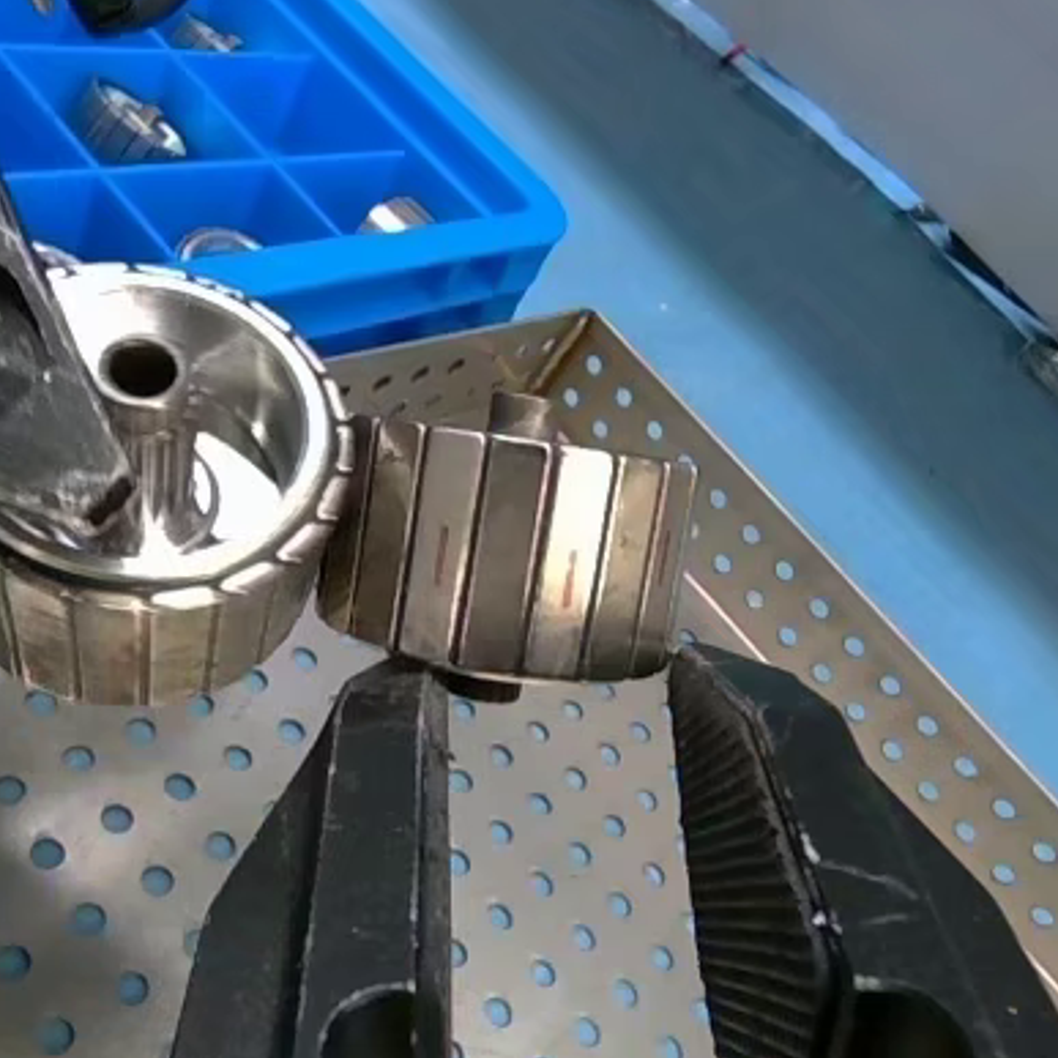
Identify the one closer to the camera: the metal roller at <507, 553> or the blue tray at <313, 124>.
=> the metal roller
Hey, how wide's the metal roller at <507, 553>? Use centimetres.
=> about 3.2 cm
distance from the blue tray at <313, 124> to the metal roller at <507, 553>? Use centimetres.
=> about 30.7 cm
